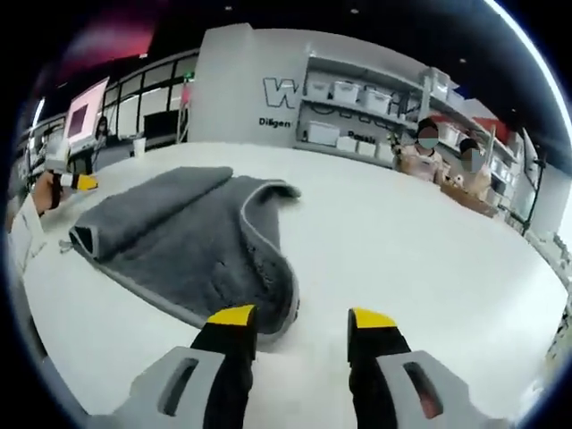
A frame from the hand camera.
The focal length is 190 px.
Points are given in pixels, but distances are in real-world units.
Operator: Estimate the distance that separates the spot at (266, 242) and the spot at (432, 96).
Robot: about 109.2 inches
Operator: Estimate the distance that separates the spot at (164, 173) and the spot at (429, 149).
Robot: about 68.8 inches
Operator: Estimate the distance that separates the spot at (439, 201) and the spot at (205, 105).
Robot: about 121.0 inches
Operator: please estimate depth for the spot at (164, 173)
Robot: about 13.9 inches
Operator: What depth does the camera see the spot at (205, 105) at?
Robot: about 87.9 inches
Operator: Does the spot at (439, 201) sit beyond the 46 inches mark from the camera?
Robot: no
